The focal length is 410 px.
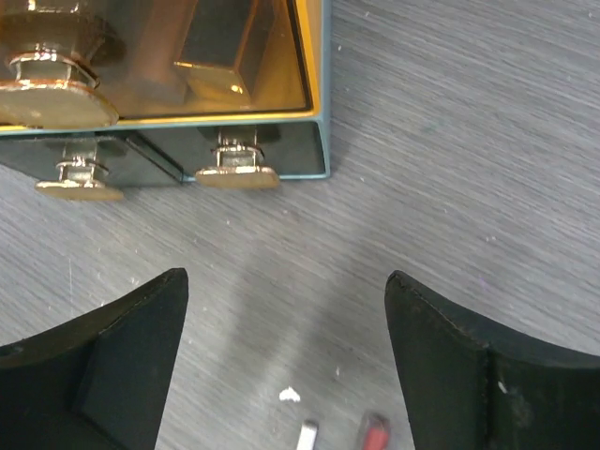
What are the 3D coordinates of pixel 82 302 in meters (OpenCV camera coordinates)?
(-0.125, 0.044, 0.228)

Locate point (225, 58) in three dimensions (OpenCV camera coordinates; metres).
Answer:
(-0.023, -0.052, 0.126)

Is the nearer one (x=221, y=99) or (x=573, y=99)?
(x=221, y=99)

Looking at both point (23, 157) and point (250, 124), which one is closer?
point (250, 124)

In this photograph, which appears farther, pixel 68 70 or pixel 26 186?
pixel 26 186

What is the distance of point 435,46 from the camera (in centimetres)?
23.4

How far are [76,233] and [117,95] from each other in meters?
0.126

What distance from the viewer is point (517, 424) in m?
0.064

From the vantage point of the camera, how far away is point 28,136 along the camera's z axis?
173 millimetres

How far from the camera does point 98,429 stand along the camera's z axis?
81 mm

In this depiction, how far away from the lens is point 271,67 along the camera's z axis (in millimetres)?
130

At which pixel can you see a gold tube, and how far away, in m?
[217, 52], 0.124 m

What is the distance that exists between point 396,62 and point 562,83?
0.293 feet

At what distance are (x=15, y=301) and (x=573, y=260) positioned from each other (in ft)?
1.005

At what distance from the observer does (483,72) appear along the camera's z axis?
0.747ft

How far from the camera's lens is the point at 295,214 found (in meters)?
0.223

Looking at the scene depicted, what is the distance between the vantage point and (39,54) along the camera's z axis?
0.119 metres

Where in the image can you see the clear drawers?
(134,56)
